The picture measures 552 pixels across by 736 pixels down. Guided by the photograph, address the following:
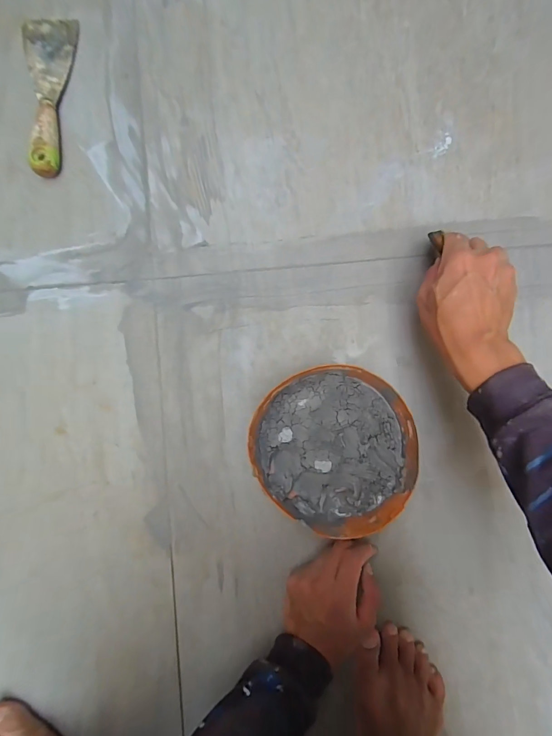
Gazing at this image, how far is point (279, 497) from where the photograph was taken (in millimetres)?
405

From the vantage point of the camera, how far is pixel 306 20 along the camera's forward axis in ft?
1.47

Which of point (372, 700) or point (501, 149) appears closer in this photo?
point (372, 700)

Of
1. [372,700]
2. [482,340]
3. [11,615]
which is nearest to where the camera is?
[482,340]

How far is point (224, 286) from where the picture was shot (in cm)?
43.6

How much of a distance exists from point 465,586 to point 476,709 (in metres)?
0.13

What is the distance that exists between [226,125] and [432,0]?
0.991 ft

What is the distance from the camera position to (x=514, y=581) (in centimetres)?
41.7

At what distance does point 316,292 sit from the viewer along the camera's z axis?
17.27 inches

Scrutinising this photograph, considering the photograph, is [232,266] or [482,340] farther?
[232,266]

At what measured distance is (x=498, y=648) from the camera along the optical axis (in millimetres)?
415

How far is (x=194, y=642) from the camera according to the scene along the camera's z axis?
1.391 feet

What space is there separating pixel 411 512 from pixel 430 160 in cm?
42.9

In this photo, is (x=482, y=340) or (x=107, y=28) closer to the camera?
(x=482, y=340)

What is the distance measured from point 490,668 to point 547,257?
487 mm

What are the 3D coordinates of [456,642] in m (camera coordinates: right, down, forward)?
(0.211, 0.321, 0.420)

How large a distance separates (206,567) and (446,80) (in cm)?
66.1

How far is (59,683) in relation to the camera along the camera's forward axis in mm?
433

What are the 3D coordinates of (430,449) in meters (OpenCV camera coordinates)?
(0.185, 0.098, 0.430)

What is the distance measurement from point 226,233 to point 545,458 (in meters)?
0.39

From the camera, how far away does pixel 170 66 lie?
0.45m

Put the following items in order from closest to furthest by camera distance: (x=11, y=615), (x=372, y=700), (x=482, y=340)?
1. (x=482, y=340)
2. (x=372, y=700)
3. (x=11, y=615)

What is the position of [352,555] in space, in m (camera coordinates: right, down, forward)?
(0.081, 0.196, 0.376)
